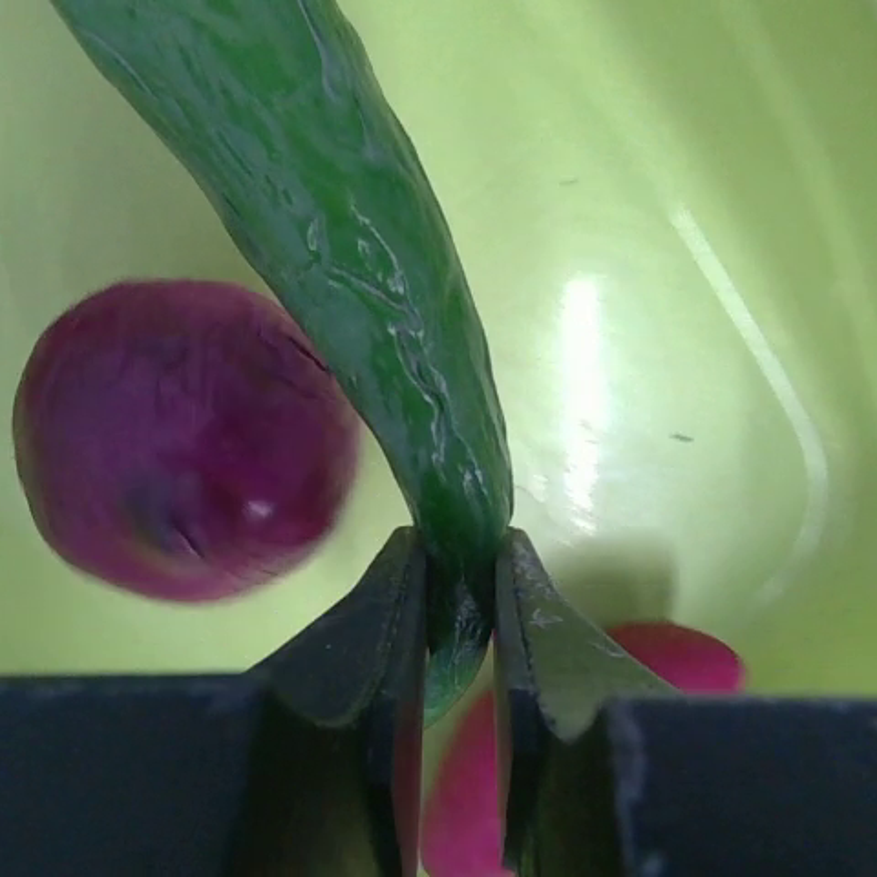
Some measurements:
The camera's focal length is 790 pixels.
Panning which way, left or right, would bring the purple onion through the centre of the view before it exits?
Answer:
Left.
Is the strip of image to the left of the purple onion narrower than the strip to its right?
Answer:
Yes.
